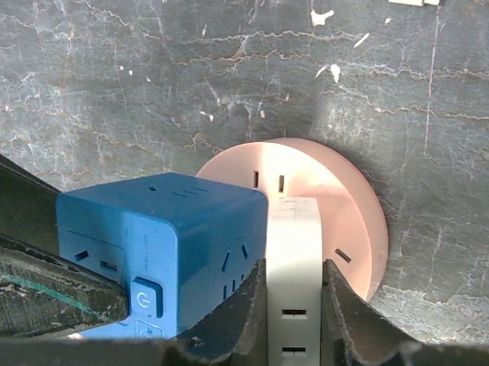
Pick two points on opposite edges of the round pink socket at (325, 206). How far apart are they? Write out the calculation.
Actual span ≈ 8.1 cm
Edge pixels: (240, 144), (387, 252)
Span in pixels = √((387 - 240)² + (252 - 144)²) = 182 px
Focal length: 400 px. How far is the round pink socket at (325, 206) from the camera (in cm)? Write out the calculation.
Distance from the camera = focal length × actual span / span in pixels = 400 × 8.1 / 182 = 17.8 cm
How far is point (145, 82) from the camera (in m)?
0.227
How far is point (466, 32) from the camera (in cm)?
15.8
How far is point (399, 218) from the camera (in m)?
0.185
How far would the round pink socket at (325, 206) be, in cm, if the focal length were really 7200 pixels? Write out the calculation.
Distance from the camera = focal length × actual span / span in pixels = 7200 × 8.1 / 182 = 320.4 cm
